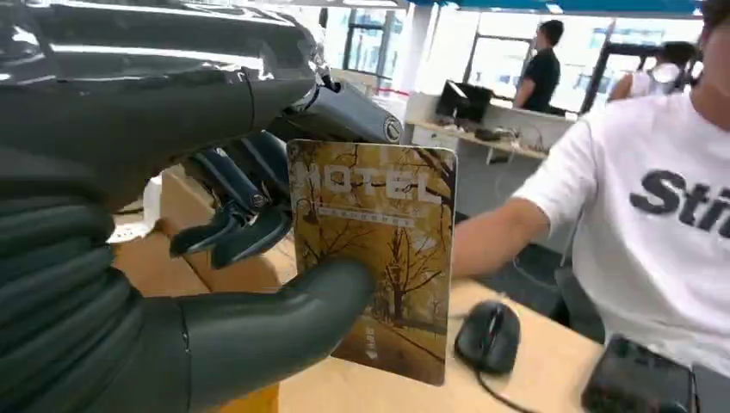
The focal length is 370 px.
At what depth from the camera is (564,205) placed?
0.538m

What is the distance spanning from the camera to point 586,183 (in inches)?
21.29
